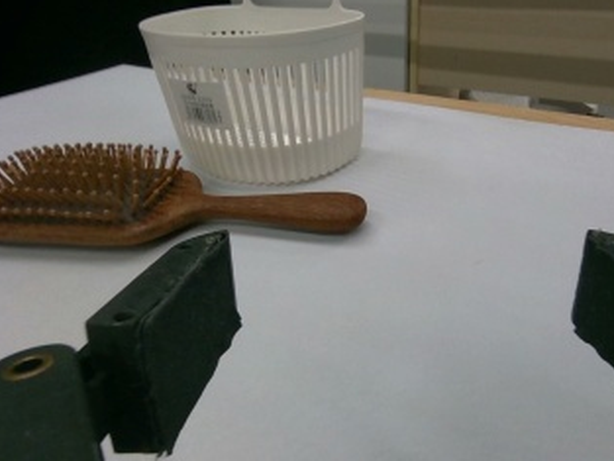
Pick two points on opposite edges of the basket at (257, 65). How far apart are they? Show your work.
Physical size ≈ 13.4 cm
Edge pixels: (161, 87), (361, 87)
Apparent size = 361 − 161 = 200 px
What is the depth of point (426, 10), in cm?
137.5
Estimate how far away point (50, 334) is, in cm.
19.2
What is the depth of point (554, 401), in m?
0.157
